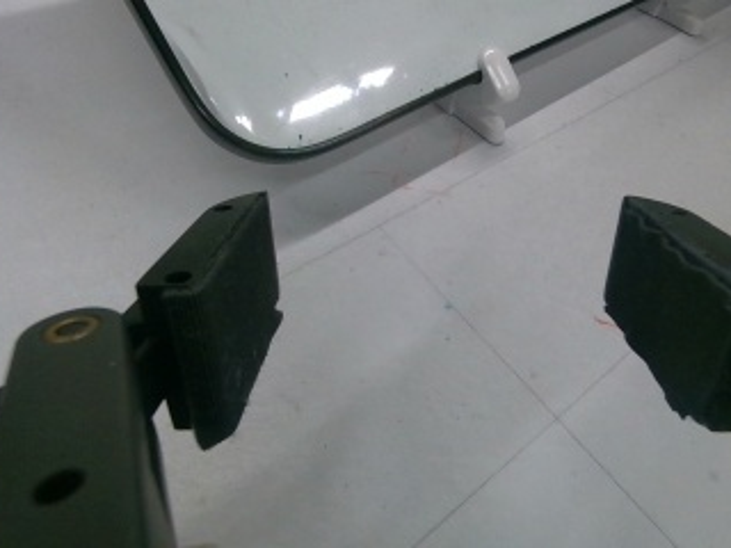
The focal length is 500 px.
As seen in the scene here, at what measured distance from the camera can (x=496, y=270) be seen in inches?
7.06

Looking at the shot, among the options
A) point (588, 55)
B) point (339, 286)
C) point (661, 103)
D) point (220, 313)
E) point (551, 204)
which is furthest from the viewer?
point (588, 55)

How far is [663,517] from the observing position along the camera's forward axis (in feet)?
0.427

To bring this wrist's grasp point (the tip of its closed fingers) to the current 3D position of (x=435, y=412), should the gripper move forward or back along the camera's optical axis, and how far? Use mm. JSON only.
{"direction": "forward", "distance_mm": 42}

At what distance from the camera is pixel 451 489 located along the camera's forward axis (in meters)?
0.136

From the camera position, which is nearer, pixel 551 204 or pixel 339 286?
pixel 339 286

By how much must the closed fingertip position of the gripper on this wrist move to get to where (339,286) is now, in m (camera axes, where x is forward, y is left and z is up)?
(0.069, 0.024, -0.009)

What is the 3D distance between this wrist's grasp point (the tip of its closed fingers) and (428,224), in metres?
0.087

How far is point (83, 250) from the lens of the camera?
184 mm

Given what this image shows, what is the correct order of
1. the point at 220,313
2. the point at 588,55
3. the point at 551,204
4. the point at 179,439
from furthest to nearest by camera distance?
1. the point at 588,55
2. the point at 551,204
3. the point at 179,439
4. the point at 220,313

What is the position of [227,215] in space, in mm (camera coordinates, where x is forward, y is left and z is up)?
(98, 26, 11)

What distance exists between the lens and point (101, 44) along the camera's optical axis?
257 mm

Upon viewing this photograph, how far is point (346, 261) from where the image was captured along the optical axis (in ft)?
0.595

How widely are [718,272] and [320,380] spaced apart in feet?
0.368

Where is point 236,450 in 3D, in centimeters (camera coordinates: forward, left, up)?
(14.3, 3.6, -5.0)

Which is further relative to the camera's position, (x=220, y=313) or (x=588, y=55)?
(x=588, y=55)

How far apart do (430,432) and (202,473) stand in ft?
0.211

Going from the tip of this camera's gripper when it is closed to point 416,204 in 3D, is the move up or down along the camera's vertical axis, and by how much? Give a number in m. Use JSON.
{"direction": "up", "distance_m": 0.023}

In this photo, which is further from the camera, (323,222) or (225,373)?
(323,222)

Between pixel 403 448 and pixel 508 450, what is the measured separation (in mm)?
31

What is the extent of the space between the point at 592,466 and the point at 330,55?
15.7cm

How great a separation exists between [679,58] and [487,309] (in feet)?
0.707

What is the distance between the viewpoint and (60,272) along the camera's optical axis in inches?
7.03

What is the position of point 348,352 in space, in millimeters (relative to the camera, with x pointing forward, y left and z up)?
(161, 5, -25)

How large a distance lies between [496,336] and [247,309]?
0.317 feet

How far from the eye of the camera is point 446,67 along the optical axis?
0.191 meters

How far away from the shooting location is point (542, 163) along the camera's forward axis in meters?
0.213
